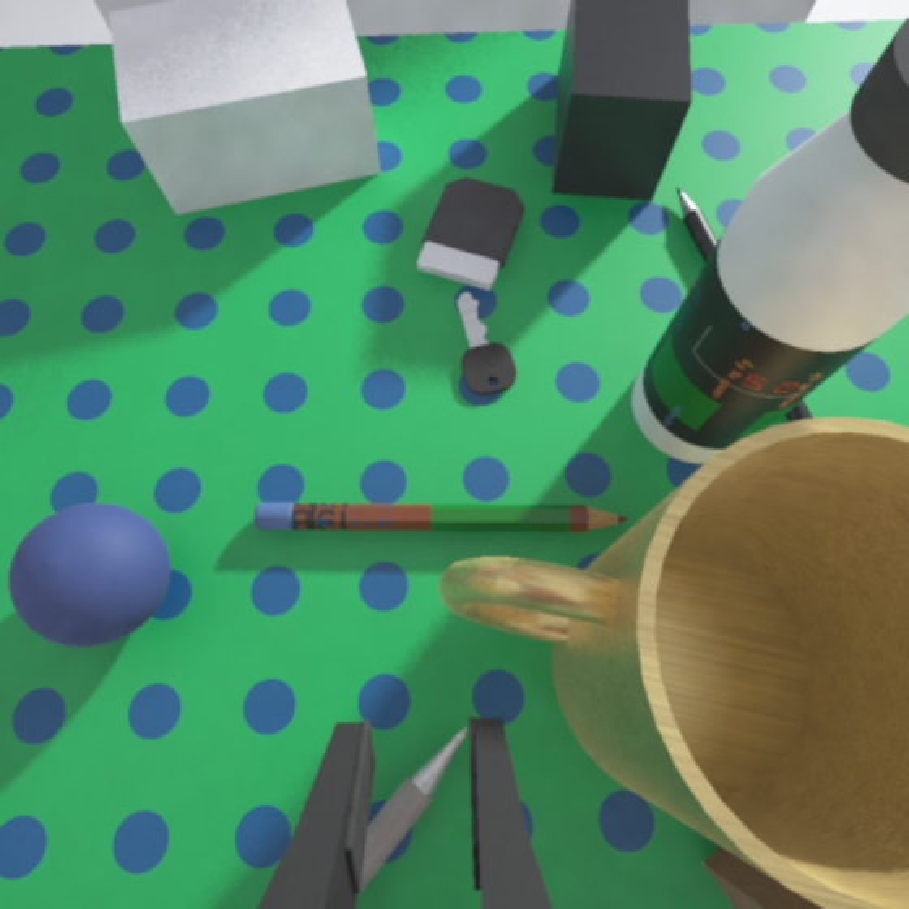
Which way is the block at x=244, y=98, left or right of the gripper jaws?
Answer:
Left, judging by the image.
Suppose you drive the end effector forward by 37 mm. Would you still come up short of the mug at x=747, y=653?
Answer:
yes
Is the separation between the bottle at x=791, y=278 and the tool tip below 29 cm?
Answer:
yes
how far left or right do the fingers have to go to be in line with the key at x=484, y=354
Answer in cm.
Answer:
Maybe 1.8 cm to the right.
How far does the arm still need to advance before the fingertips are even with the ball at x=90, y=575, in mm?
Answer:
Still 61 mm.
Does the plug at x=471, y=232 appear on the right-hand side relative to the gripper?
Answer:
yes
